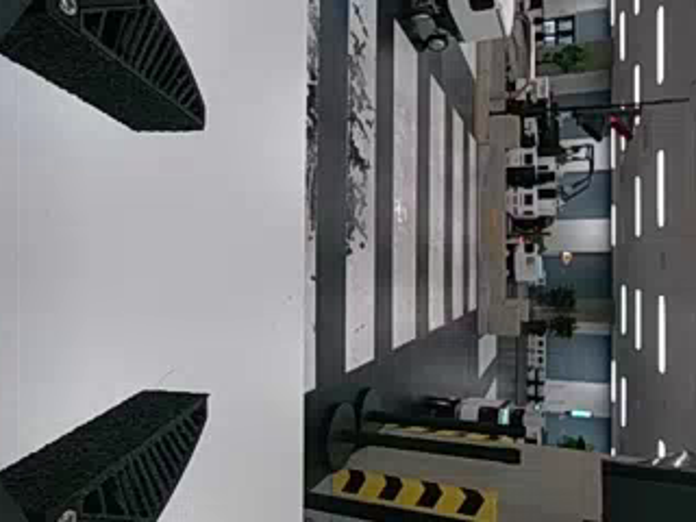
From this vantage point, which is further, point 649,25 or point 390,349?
point 649,25

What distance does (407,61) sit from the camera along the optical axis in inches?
135.25

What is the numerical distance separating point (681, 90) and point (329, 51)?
5.998 metres

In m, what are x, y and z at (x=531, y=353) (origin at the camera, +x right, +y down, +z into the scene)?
(4.827, 2.427, 12.056)

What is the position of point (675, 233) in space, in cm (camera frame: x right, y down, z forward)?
(473.2, -39.4, 644.9)

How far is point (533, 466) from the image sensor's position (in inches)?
93.53

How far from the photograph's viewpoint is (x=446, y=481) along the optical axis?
7.292 ft

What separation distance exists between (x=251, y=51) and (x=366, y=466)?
7.453 ft

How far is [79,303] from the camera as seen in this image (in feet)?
1.070

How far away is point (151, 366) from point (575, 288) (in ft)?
41.365

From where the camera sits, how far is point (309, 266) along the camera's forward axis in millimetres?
2135

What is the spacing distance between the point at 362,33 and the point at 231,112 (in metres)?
2.471

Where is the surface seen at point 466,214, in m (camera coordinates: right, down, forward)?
(1.416, -0.558, 5.536)

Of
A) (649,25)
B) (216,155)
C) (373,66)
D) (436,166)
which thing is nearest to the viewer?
(216,155)

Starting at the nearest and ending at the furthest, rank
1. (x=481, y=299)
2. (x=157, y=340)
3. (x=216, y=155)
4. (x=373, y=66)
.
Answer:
(x=157, y=340)
(x=216, y=155)
(x=373, y=66)
(x=481, y=299)

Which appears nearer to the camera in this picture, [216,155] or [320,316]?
[216,155]

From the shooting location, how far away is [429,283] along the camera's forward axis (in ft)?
13.144

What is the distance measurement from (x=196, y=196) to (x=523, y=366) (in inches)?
509.37

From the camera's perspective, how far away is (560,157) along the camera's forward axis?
945.6 cm

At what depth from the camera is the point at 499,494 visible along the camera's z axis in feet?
6.823

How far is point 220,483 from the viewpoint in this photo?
45.1cm

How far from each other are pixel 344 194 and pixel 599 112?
4.737m
